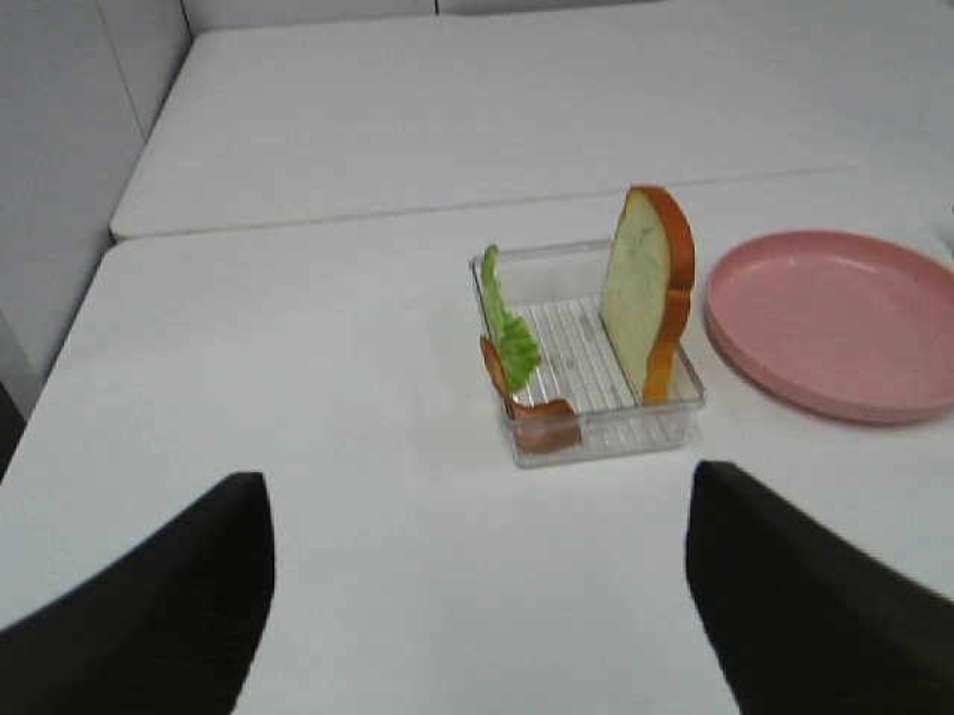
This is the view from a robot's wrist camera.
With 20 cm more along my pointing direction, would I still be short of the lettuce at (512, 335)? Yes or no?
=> yes
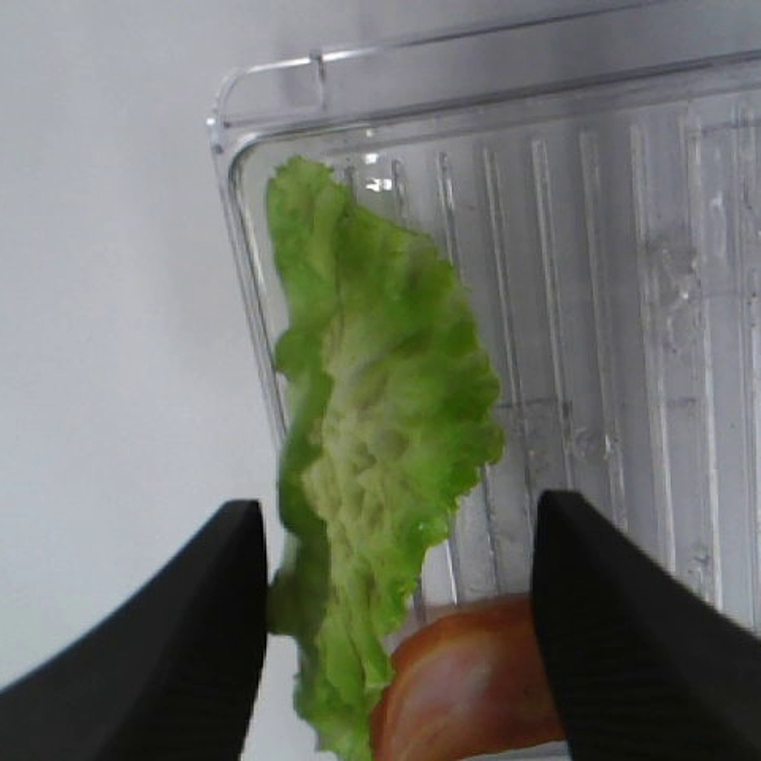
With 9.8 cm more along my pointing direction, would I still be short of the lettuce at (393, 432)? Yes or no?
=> no
